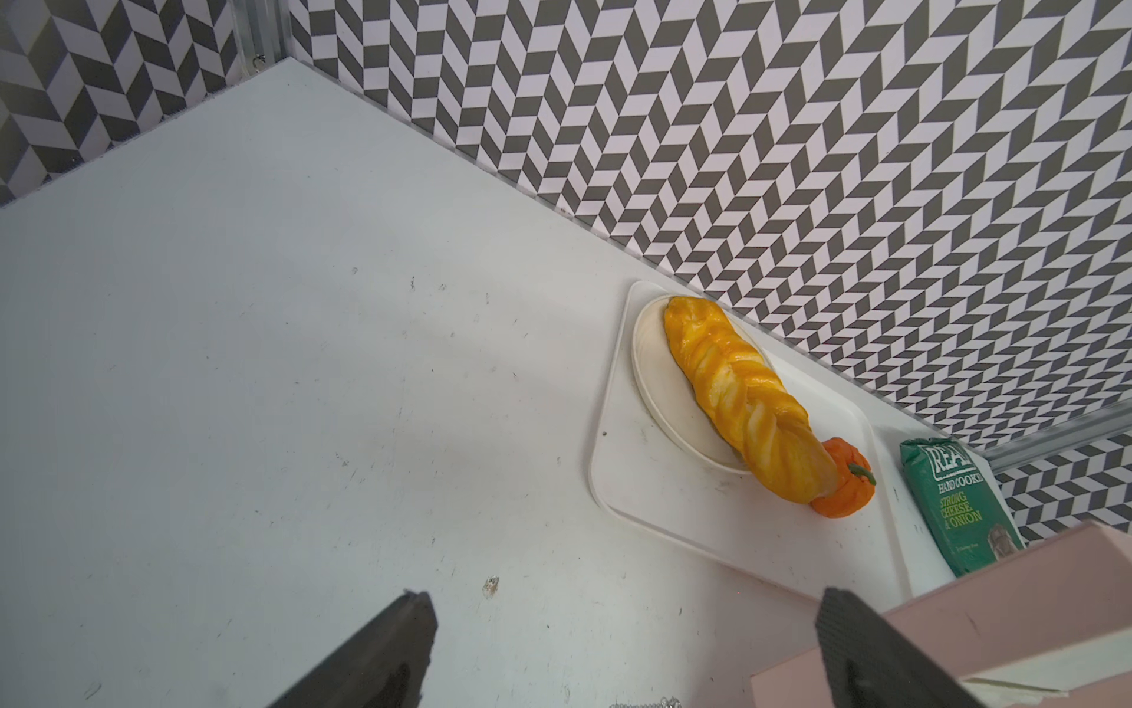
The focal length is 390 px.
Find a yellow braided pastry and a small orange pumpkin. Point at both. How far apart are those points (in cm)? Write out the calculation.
Yellow braided pastry: at (756, 414), depth ≈ 36.2 cm
Small orange pumpkin: at (851, 497), depth ≈ 38.8 cm
Offset across the image ≈ 13.0 cm
Depth offset = 38.8 - 36.2 = 2.6 cm
Straight-line distance = sqrt(offset across the image^2 + depth offset^2) = sqrt(13.0^2 + 2.6^2) = 13.3 cm
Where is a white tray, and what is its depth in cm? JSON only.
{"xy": [709, 510], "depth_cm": 35.7}
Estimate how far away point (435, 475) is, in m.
0.267
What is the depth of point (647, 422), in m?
0.375
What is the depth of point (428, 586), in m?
0.235
